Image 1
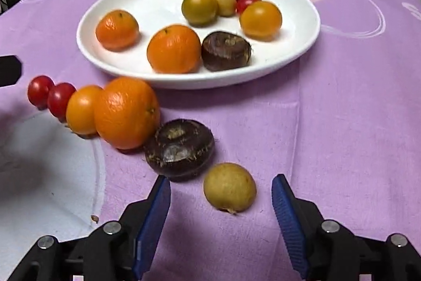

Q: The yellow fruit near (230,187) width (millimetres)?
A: 30 mm wide.
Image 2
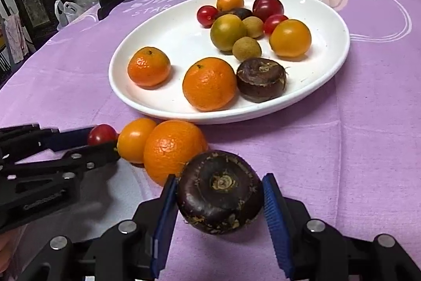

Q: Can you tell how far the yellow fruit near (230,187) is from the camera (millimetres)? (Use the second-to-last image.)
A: Looks like 121 mm.
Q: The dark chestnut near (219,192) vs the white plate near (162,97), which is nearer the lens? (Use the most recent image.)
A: Looks like the dark chestnut.
